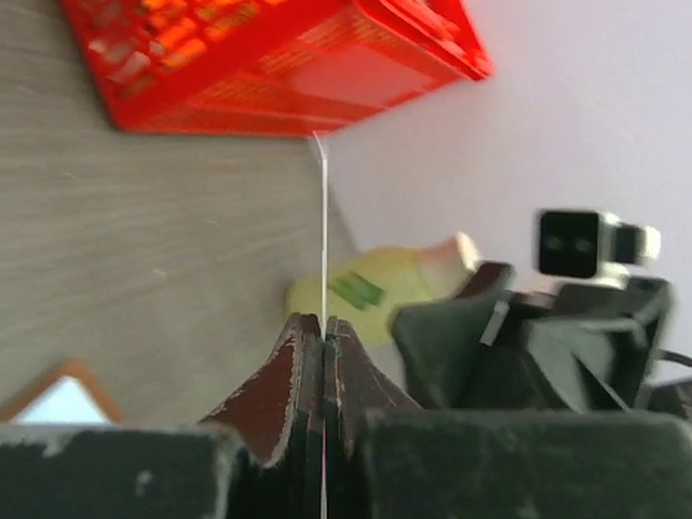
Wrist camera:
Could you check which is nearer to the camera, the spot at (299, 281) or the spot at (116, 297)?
The spot at (116, 297)
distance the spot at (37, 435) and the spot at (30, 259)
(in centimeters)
34.6 cm
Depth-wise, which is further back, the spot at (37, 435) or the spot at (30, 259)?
The spot at (30, 259)
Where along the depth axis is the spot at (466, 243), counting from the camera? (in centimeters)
51.4 cm
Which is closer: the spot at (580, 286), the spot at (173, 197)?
The spot at (580, 286)
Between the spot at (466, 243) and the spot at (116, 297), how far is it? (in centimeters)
29.3 cm
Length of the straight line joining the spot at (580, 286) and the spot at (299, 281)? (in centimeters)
31.2 cm
